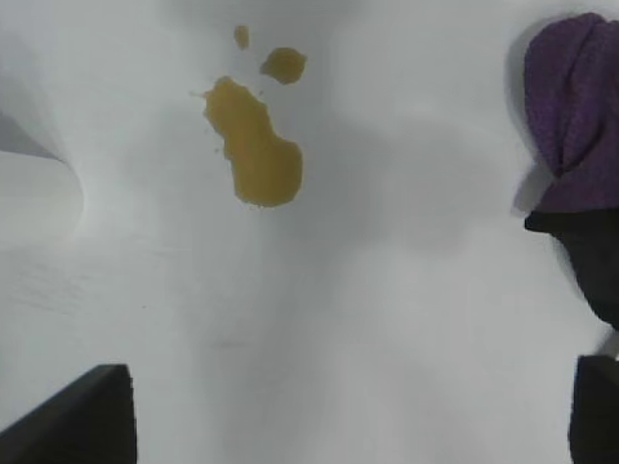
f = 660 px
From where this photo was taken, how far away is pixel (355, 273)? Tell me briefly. It's roughly 12.6 inches from the lens.
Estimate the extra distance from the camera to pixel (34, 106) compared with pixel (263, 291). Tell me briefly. Roughly 2.3 inches.
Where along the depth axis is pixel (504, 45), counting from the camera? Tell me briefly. The depth is 11.5 inches.
